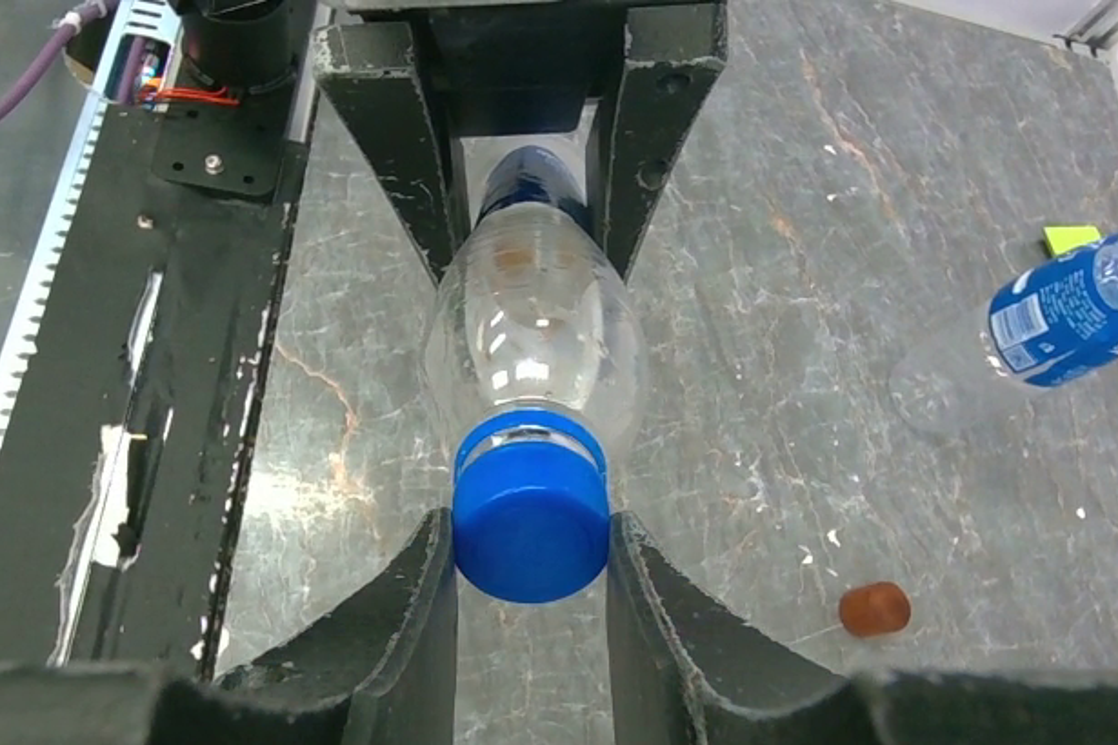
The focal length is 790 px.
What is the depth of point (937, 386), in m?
0.503
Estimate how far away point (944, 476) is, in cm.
52.8
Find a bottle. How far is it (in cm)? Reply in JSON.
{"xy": [1102, 298], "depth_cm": 38.8}
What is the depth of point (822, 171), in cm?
59.9
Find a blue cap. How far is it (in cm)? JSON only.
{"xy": [529, 491], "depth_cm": 13.3}
